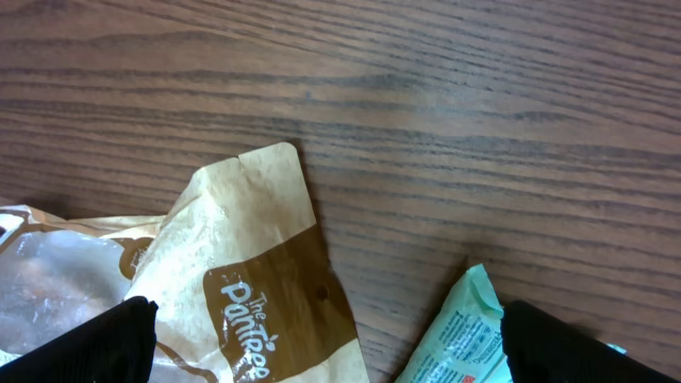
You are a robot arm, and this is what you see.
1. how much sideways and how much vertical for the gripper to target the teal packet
right: 6 centimeters and down: 6 centimeters
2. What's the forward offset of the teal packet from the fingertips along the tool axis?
4 centimeters
